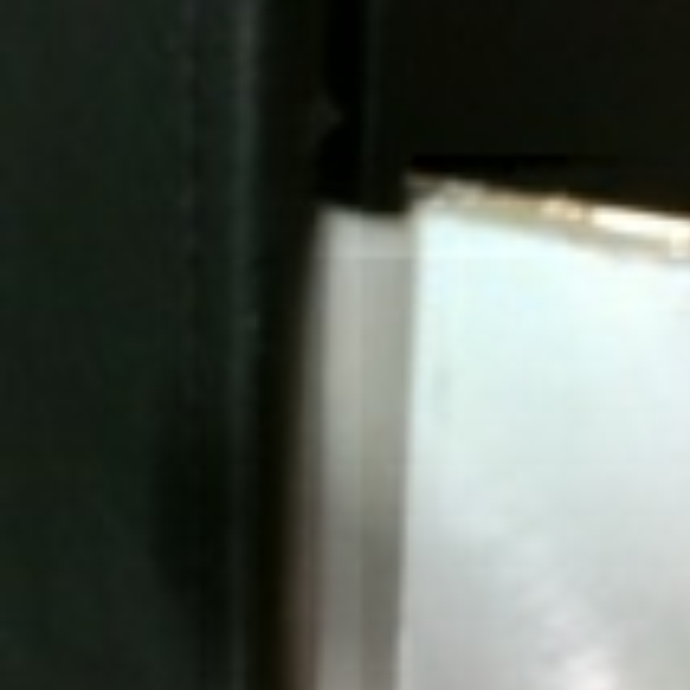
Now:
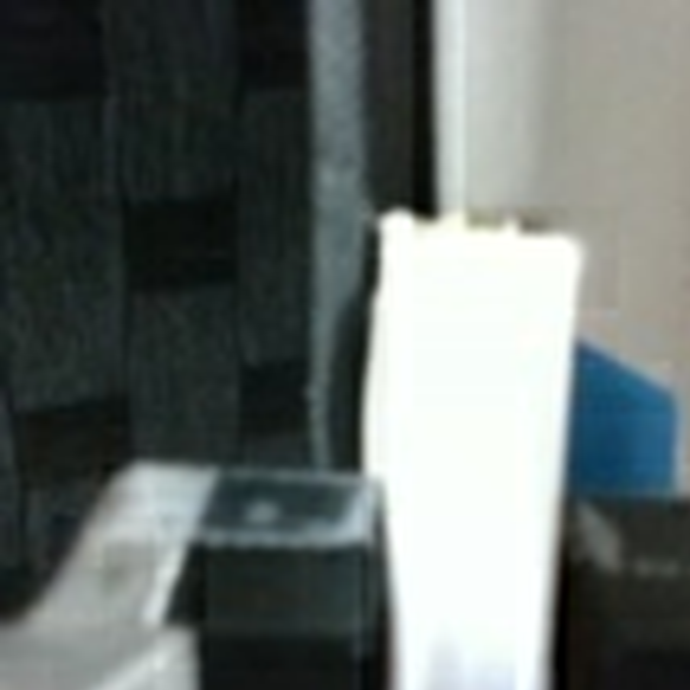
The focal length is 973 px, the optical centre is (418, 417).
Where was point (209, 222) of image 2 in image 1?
out of view
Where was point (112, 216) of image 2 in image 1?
out of view
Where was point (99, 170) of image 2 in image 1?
out of view
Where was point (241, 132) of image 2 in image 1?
out of view
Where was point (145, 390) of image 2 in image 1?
out of view
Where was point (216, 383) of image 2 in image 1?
out of view
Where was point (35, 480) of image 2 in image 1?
out of view
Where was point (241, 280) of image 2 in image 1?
out of view
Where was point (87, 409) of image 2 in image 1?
out of view
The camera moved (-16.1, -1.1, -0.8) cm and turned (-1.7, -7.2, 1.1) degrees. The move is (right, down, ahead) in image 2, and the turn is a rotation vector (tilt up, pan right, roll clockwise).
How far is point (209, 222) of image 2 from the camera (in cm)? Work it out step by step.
Same point in image 1: out of view, so can't triangulate
Depth by eye ≈ 29.6 cm
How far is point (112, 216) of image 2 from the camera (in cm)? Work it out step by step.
Same point in image 1: out of view, so can't triangulate
Depth by eye ≈ 28.1 cm
